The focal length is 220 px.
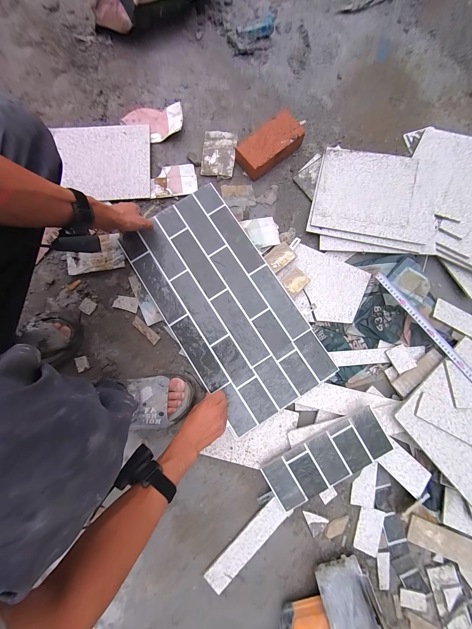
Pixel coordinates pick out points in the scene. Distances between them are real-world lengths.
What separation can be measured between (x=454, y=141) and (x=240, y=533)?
1.26 metres

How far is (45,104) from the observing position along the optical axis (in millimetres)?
700

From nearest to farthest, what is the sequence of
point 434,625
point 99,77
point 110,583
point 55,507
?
point 55,507
point 110,583
point 434,625
point 99,77

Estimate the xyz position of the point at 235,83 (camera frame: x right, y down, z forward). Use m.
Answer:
(-0.003, -0.832, 0.782)

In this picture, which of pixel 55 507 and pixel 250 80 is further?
pixel 250 80

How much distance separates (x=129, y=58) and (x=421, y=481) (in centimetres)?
152.9

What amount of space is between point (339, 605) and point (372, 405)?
16.02 inches

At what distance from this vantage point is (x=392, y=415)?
1.721 feet

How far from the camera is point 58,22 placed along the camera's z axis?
0.77 metres

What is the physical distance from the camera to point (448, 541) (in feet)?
1.63

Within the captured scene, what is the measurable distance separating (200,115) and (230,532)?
48.95 inches

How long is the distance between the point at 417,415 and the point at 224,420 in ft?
1.46

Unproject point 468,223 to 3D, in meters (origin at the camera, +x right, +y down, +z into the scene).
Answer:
(0.637, -0.249, 0.594)

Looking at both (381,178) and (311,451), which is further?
(381,178)

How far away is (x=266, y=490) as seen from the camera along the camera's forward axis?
0.54 m

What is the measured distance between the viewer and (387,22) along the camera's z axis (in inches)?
32.80

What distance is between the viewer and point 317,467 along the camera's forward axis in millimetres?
516

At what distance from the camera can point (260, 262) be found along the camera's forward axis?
1.872ft

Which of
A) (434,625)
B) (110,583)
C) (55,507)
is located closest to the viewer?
(55,507)

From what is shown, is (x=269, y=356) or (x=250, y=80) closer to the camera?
(x=269, y=356)

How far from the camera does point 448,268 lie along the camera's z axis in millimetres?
605

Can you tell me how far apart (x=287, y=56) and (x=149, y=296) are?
3.360 feet

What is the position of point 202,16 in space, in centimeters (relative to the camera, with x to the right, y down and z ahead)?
(-13.3, -119.9, 87.3)
